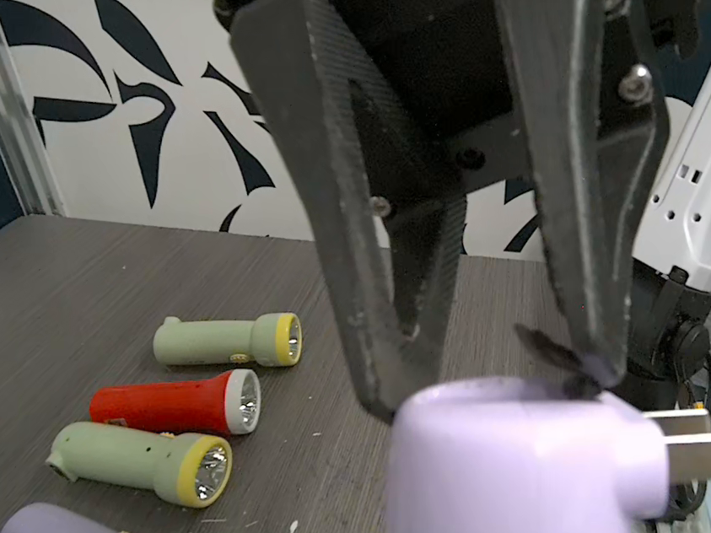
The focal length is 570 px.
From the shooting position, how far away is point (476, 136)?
14.6 cm

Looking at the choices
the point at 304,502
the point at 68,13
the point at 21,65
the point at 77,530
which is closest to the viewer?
the point at 77,530

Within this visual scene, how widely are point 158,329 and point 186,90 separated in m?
0.313

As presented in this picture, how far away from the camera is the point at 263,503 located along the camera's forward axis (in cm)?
43.9

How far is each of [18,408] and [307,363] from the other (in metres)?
0.231

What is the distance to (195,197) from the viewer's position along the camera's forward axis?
0.871 m

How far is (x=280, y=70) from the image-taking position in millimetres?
118

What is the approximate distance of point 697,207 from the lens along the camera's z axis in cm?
35.0

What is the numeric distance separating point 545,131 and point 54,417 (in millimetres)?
548

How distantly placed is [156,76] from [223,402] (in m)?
0.476

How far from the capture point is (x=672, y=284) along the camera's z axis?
35.8cm

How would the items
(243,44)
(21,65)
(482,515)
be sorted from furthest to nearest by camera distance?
(21,65) > (243,44) > (482,515)

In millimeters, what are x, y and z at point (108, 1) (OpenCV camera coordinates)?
(-274, -291, 769)

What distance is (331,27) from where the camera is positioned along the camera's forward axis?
123 mm

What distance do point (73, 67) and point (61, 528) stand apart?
593 mm

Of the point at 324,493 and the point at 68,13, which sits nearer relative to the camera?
the point at 324,493

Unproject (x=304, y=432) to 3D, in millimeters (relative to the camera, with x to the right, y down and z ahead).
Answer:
(-36, 130, 493)

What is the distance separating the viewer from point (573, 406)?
0.243 ft

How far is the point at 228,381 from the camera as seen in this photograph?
1.579 feet

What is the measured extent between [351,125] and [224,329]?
46.1cm

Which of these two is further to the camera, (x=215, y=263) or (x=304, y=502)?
(x=215, y=263)

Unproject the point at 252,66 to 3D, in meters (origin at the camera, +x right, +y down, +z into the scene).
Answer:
(-0.018, -0.037, 0.122)

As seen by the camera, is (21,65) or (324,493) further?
(21,65)
